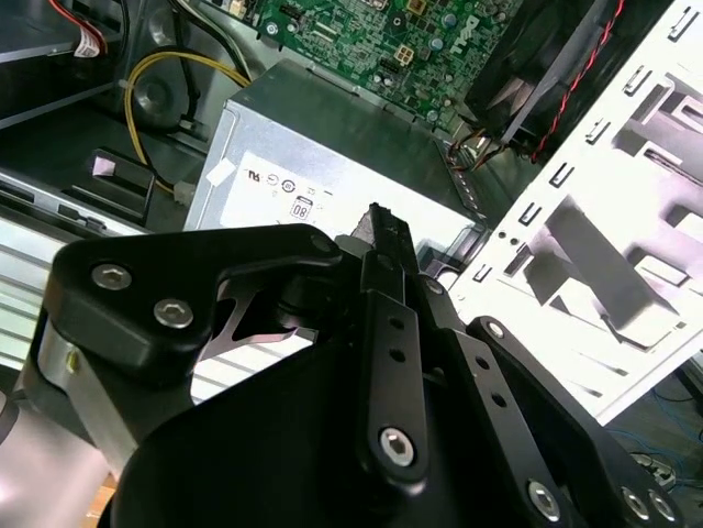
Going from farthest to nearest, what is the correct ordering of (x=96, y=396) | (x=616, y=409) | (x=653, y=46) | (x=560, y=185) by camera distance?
(x=616, y=409) > (x=560, y=185) > (x=653, y=46) > (x=96, y=396)

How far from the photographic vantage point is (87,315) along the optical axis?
0.069 m

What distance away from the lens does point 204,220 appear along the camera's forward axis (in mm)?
226

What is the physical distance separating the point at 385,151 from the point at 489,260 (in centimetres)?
8.4

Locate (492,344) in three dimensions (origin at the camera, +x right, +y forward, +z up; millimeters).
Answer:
(36, 111, -21)

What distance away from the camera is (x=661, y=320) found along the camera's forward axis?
0.861 feet

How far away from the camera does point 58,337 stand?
0.241 ft

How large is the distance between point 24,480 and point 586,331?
1.816 feet

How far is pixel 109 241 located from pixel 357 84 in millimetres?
276

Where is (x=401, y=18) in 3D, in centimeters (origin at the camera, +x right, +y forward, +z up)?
(3.5, 29.6, 16.7)

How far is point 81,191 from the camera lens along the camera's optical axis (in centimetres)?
21.8

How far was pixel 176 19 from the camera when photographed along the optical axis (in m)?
0.308

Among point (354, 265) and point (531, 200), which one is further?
point (531, 200)

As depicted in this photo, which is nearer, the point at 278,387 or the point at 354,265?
the point at 278,387

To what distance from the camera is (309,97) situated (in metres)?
0.265

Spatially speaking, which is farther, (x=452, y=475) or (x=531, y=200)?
(x=531, y=200)

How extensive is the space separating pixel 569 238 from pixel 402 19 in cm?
21.9

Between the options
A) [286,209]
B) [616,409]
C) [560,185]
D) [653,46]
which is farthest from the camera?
[616,409]

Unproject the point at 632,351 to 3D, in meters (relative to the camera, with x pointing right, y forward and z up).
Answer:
(0.306, 0.468, -0.098)

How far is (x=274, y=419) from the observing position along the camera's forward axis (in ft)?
0.222

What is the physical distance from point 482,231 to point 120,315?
0.611 ft

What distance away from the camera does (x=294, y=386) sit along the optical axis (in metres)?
0.075

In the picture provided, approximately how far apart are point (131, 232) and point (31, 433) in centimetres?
30.6
